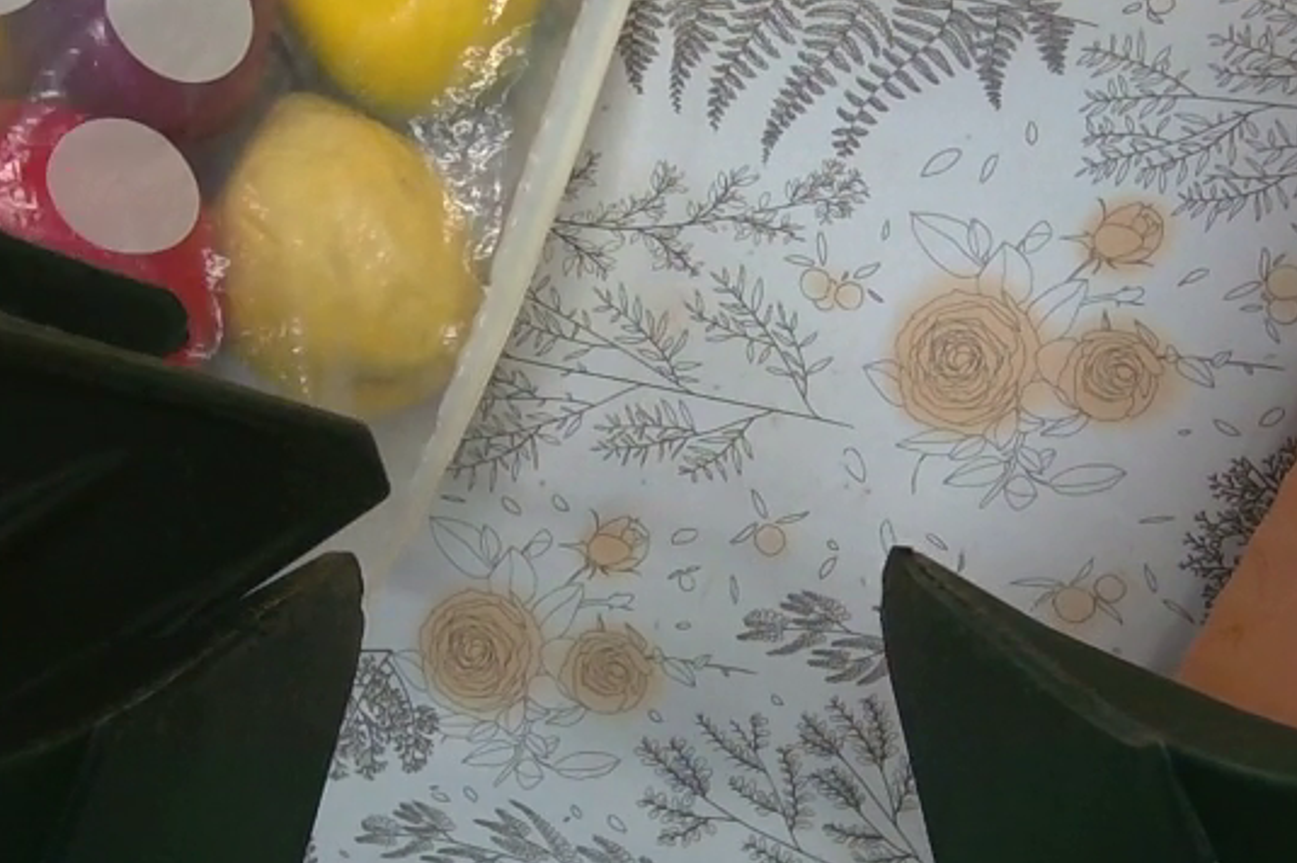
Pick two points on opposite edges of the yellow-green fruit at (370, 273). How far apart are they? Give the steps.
Actual size: about 6.4 cm
Edges: (222, 211), (474, 316)
Size in pixels = sqrt((474 - 222)^2 + (316 - 211)^2) = 273 px
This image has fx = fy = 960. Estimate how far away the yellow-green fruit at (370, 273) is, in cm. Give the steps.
Distance = focal length * actual size / size in pixels = 960 * 6.4 / 273 = 22.5 cm
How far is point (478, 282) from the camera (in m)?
0.251
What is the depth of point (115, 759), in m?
0.079
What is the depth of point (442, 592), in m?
0.302
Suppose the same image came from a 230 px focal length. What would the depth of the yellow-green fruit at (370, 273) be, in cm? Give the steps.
Distance = focal length * actual size / size in pixels = 230 * 6.4 / 273 = 5.4 cm
